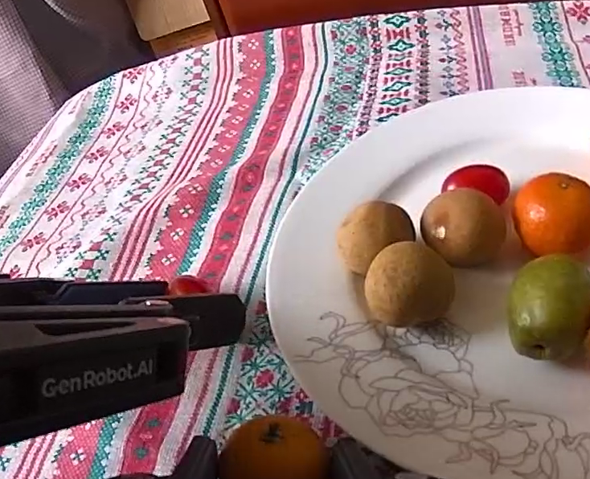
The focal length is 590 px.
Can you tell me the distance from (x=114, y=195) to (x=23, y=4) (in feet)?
1.064

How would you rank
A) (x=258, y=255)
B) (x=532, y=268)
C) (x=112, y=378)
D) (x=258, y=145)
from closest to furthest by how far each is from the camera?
1. (x=112, y=378)
2. (x=532, y=268)
3. (x=258, y=255)
4. (x=258, y=145)

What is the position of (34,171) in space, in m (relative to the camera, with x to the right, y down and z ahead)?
(-0.175, -0.049, 0.378)

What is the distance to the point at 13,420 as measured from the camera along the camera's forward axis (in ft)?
0.328

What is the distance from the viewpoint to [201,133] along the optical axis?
1.154 ft

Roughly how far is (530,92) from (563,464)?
7.39 inches

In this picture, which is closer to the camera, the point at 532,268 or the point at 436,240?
the point at 532,268

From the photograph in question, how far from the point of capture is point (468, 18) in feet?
1.138

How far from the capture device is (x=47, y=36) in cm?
54.1

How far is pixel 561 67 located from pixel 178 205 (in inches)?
8.73

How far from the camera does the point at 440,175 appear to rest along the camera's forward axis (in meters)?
0.249

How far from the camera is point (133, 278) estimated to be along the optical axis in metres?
0.266

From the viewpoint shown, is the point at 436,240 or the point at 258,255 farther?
the point at 258,255

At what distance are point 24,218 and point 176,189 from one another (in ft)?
0.368

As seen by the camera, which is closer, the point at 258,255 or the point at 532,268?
the point at 532,268

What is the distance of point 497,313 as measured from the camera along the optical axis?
189 millimetres

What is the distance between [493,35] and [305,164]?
0.155m

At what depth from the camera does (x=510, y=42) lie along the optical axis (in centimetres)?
33.3

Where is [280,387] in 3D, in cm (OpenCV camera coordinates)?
(-0.5, 4.9, 19.5)

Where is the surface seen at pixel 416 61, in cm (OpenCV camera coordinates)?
(7.1, -10.5, 33.7)

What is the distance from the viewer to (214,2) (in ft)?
1.381

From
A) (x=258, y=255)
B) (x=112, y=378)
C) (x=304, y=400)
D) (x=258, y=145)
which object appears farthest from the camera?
(x=258, y=145)

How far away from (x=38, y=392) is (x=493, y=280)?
0.153 metres
